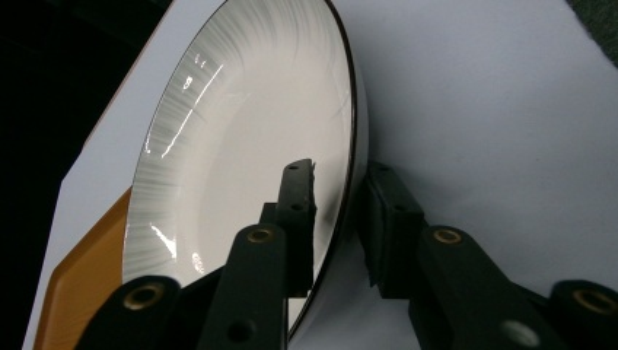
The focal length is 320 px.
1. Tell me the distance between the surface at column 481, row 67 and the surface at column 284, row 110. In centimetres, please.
~8.2 centimeters.
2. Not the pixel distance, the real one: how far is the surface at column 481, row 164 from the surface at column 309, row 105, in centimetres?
~6.8 centimeters.
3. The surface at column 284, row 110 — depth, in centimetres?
~14.8 centimeters.
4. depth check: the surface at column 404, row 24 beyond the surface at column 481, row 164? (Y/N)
Y.
